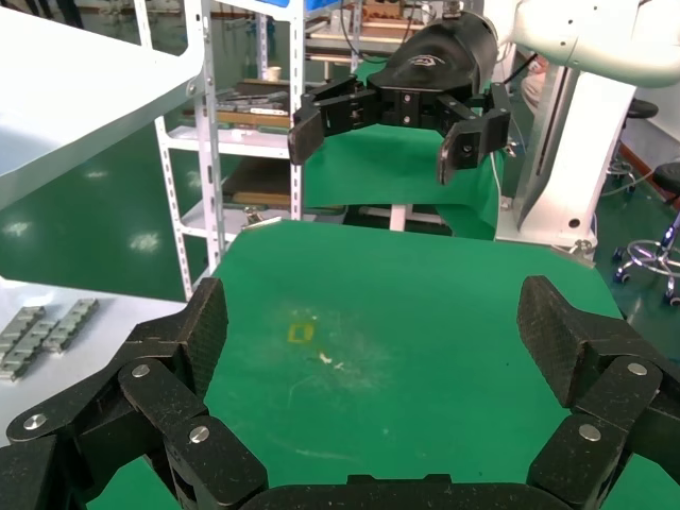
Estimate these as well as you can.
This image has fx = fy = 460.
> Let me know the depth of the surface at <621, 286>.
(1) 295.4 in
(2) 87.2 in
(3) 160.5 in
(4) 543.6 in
(2)
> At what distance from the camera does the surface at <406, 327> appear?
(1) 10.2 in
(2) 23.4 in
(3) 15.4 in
(2)
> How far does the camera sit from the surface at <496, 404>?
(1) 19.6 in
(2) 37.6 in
(1)
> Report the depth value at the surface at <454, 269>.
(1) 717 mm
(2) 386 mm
(1)
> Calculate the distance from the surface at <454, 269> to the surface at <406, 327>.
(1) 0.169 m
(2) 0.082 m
(1)
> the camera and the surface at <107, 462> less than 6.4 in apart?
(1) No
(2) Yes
(2)
